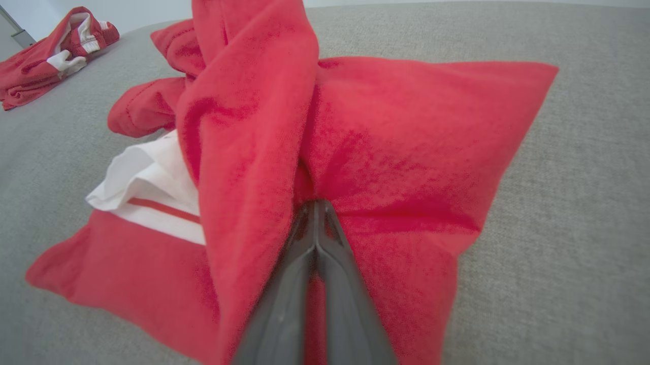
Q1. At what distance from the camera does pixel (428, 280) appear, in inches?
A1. 3.6 inches

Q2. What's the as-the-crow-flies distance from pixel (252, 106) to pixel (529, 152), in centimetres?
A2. 12.8 centimetres

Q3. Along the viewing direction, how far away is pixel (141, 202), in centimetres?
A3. 11.9 centimetres

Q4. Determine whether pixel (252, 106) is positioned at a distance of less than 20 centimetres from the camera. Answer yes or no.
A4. yes

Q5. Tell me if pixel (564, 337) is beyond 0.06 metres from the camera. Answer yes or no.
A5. yes

